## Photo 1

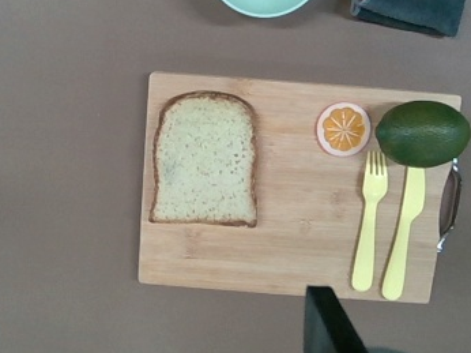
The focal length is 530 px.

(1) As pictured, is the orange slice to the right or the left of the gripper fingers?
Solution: right
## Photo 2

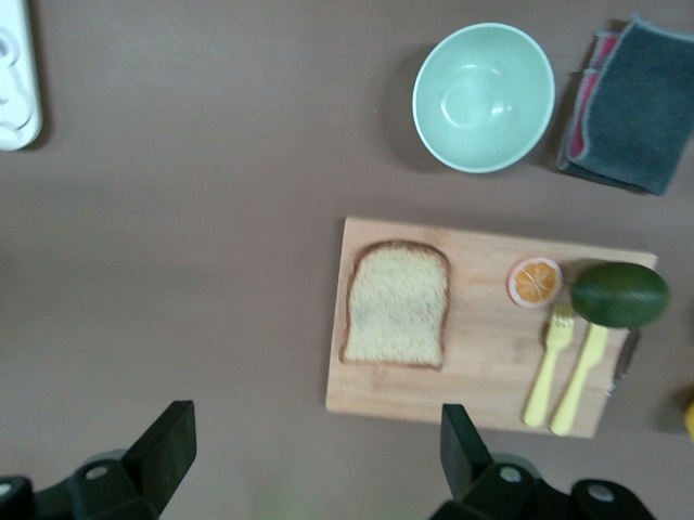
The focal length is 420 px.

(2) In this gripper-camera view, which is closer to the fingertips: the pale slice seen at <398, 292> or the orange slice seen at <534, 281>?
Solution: pale slice
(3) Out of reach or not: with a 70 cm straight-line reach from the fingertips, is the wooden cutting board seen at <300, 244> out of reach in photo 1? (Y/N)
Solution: N
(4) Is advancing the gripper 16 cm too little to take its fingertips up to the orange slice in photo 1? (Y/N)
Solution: Y
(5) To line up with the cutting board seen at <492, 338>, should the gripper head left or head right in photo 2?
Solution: right
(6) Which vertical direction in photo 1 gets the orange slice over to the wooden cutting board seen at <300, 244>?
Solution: down
